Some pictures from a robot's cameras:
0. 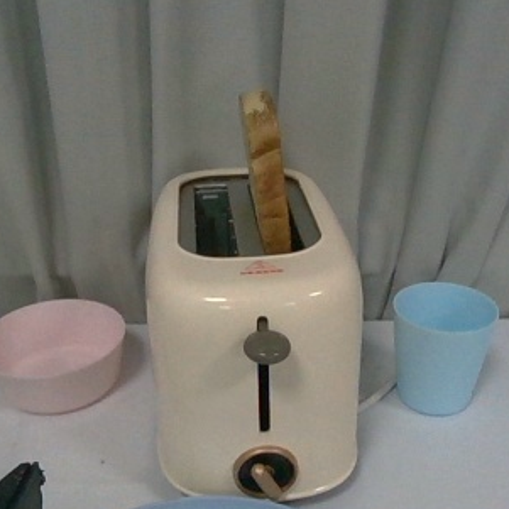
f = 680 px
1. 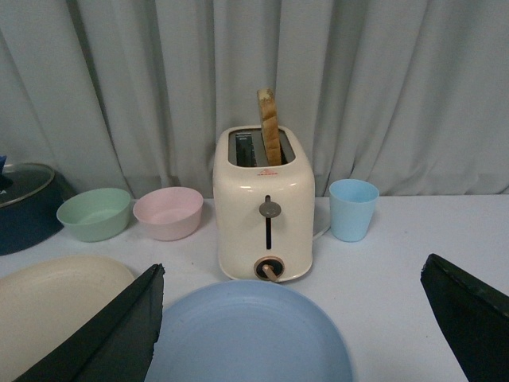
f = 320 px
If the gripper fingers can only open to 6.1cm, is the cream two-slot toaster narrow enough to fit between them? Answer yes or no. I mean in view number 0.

no

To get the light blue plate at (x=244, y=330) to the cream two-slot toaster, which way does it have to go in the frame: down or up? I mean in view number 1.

up

